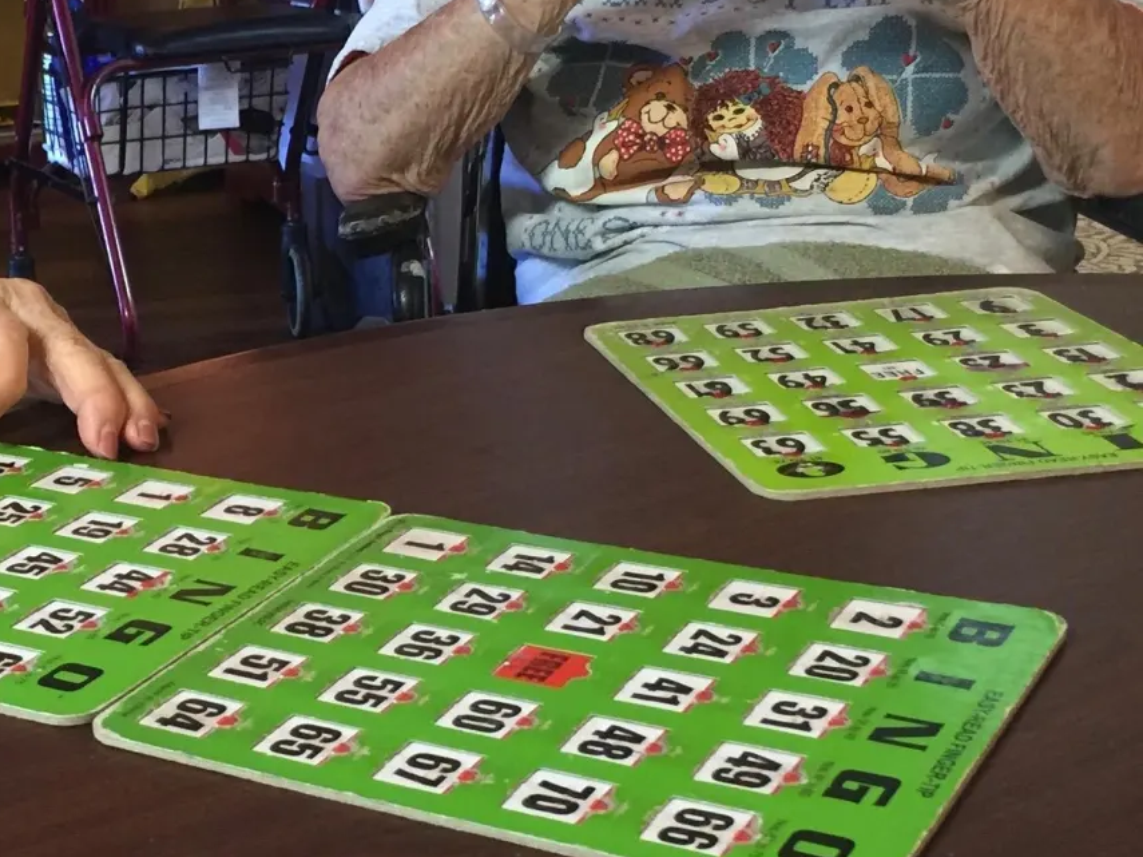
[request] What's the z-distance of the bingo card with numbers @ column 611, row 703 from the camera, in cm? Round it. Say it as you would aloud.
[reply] seventy-four centimetres
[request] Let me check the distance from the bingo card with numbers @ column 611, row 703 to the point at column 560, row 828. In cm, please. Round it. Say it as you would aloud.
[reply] four centimetres
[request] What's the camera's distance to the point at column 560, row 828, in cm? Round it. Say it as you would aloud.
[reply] seventy-one centimetres
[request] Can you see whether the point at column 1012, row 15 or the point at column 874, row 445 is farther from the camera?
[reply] the point at column 1012, row 15
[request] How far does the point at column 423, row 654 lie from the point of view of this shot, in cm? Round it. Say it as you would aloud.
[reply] seventy-five centimetres
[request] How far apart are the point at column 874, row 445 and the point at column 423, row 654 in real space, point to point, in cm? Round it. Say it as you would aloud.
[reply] fifteen centimetres
